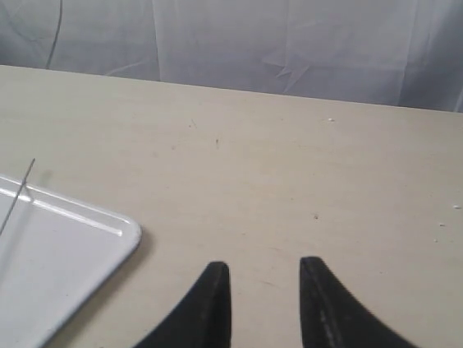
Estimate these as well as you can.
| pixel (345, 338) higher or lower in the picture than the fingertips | Lower. |
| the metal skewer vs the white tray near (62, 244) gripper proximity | The white tray. |
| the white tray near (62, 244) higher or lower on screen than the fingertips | Higher. |
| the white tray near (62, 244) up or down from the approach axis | Down. |
